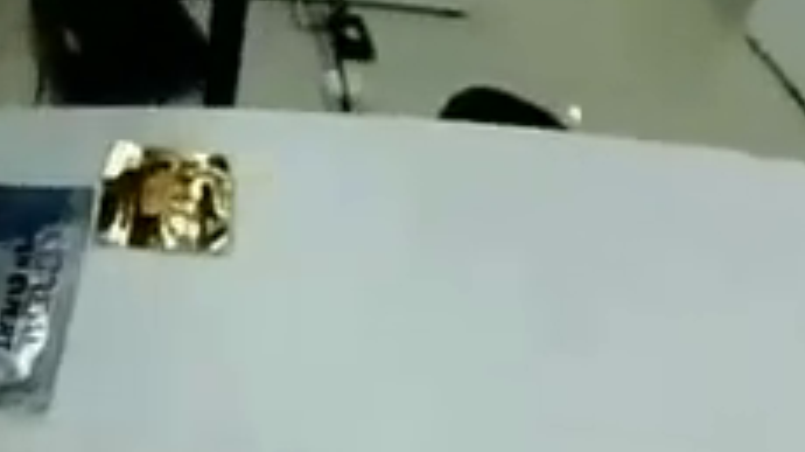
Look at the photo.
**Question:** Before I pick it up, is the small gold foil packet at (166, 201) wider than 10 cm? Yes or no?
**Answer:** No.

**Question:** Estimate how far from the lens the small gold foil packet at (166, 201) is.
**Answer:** 33.3 cm from the camera.

